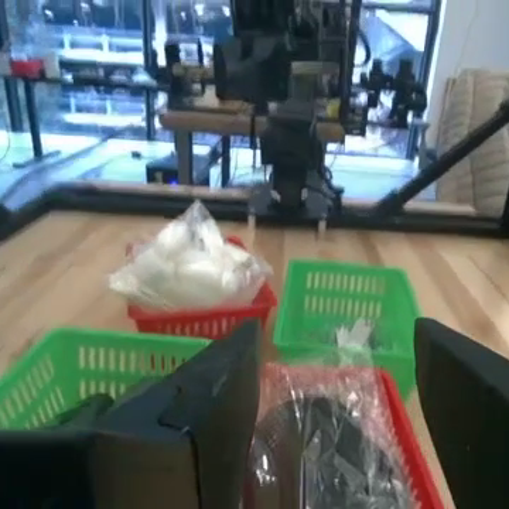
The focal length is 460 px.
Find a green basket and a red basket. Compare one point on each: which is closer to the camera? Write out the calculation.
Green basket: pixel (84, 362), depth ≈ 31.2 cm
Red basket: pixel (209, 324), depth ≈ 35.3 cm
Depths: 31.2 < 35.3
Closer to the camera: green basket
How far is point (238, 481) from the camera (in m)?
0.082
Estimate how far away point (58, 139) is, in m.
4.428
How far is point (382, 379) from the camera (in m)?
0.288
